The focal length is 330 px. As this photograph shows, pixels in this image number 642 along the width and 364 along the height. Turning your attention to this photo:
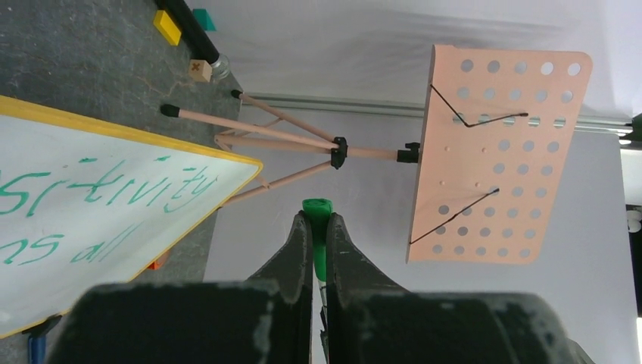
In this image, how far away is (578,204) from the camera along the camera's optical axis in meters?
0.752

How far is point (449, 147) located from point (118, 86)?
52.1 centimetres

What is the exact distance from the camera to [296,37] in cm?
63.9

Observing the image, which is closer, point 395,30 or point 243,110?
point 395,30

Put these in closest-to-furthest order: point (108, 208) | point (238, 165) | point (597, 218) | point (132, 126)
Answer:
point (108, 208) < point (238, 165) < point (132, 126) < point (597, 218)

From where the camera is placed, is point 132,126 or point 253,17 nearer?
point 132,126

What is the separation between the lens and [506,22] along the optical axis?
0.540m

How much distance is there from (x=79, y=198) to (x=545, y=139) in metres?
0.656

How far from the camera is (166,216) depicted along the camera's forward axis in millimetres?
328

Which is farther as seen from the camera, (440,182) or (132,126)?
(440,182)

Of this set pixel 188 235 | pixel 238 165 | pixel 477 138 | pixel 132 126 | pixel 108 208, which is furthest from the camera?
pixel 188 235

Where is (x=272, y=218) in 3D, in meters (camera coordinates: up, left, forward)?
(-0.083, 0.132, 0.796)

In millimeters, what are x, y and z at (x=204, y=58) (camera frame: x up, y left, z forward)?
(236, 229, 613)

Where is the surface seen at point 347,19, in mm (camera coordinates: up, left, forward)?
(290, -38, 576)

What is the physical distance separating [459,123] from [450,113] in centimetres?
2.7

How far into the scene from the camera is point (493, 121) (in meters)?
0.559

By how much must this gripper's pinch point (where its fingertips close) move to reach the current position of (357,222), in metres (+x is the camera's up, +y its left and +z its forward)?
(-0.074, -0.076, 0.630)

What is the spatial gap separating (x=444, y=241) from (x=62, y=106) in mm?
628

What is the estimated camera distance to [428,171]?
57.9 cm

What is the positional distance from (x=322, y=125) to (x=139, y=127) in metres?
0.453

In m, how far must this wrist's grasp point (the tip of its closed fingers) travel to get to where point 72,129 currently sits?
0.127

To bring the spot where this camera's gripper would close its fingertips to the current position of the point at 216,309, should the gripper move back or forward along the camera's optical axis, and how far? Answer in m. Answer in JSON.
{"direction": "back", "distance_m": 0.116}

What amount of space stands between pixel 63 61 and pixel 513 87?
0.632 m

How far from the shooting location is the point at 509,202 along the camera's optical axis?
0.610 metres

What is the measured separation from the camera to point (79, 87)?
0.388 meters

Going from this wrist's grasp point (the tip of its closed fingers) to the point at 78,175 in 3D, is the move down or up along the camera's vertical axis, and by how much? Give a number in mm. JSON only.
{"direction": "up", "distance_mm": 23}

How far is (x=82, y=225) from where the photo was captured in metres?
0.234
